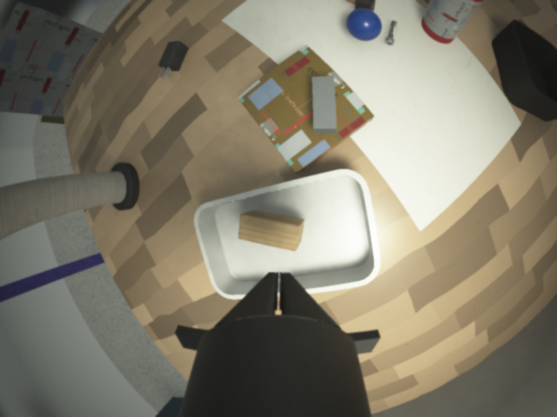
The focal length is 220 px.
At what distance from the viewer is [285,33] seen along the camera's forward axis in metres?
0.24

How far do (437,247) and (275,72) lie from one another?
0.982 feet

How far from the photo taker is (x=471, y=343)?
216 mm

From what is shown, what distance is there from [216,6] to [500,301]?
0.69 metres

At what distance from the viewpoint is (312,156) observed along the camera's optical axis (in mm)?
235

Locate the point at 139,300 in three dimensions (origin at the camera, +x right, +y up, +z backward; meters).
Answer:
(-0.302, -0.200, -0.380)

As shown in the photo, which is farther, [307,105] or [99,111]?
[99,111]

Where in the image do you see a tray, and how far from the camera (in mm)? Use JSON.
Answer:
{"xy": [323, 240], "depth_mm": 261}

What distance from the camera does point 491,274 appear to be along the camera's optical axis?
0.20m

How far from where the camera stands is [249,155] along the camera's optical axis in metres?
0.28

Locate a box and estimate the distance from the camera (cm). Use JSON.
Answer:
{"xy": [293, 109], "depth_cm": 23.2}

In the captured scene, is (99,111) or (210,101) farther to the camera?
(99,111)

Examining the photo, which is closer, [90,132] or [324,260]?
[324,260]

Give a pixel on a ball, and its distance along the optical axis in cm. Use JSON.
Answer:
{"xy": [364, 24], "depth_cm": 17.7}

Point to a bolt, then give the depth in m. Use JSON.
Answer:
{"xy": [391, 34], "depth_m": 0.195}

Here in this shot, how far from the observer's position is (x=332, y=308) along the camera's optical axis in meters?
0.27

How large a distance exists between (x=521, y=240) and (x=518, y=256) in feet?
0.09

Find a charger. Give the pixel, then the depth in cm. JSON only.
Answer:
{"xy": [172, 57], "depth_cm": 25.8}

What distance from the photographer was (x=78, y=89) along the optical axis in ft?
1.27

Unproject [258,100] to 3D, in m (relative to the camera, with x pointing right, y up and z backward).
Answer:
(-0.025, 0.131, -0.241)

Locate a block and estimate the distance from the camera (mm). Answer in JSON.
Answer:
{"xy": [271, 229], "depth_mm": 233}

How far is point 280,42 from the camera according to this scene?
0.24 meters

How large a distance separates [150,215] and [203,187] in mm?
128
